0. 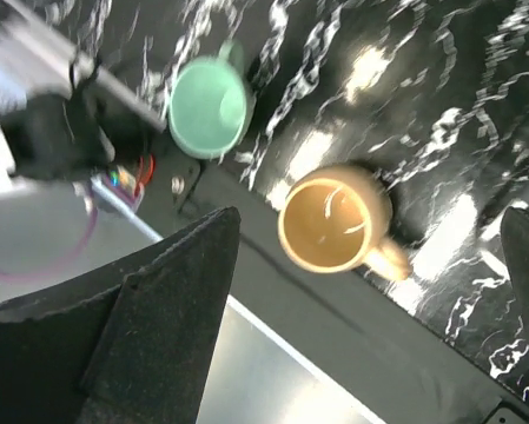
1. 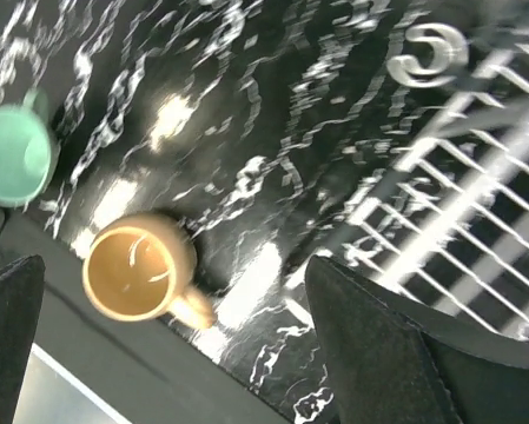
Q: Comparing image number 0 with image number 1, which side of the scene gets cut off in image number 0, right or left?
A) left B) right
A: B
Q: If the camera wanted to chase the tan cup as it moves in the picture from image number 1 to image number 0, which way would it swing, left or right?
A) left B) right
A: B
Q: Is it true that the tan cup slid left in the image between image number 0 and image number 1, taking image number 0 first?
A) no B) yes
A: B
